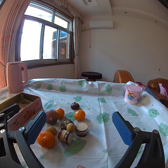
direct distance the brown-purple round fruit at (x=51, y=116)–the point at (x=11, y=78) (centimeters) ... 45.3
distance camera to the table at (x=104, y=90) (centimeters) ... 46.5
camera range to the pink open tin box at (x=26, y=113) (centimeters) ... 20.6
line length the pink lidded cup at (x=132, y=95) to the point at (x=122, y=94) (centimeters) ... 10.4
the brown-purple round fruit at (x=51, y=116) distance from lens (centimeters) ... 20.5
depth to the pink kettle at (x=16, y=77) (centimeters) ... 39.2
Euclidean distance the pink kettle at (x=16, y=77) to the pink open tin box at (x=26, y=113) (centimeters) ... 35.6
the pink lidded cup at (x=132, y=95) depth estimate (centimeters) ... 35.0
